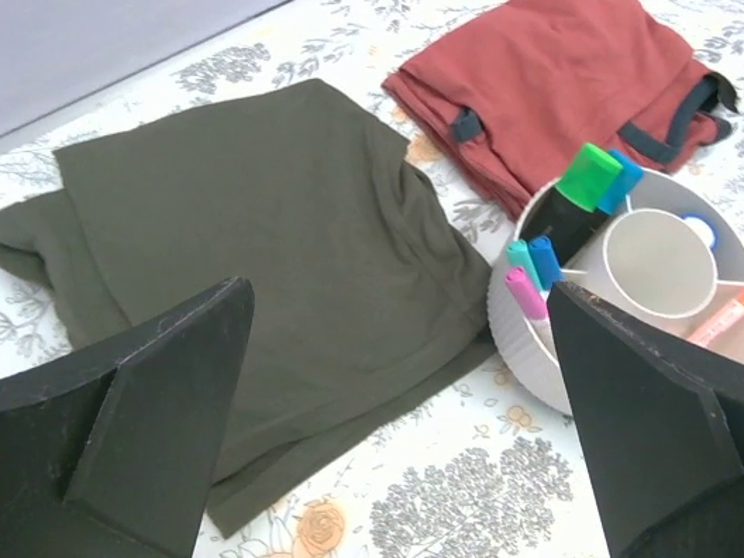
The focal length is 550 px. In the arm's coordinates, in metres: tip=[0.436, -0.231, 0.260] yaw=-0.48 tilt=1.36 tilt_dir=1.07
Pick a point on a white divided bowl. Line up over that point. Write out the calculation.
White divided bowl: pixel (530, 360)
Where the gripper would land: (368, 416)
Gap right in the image ~ 0.089 m
Gap up in the image ~ 0.024 m
Image right, in the arm's axes = (cos(yaw), sin(yaw)) = (cos(-0.48), sin(-0.48)) = (0.887, -0.462)
Image up, in the arm's axes = (-sin(yaw), cos(yaw)) = (0.462, 0.887)
Move = gap right * image right + gap up * image up = 0.089 * (0.887, -0.462) + 0.024 * (0.462, 0.887) = (0.090, -0.020) m
New position = tip + move = (0.436, -0.231) + (0.090, -0.020) = (0.526, -0.251) m
Length of the move = sqrt(0.090**2 + (-0.020)**2) = 0.092 m
Lined up to begin with (within 0.02 m)? 0.092 >= 0.02, so no
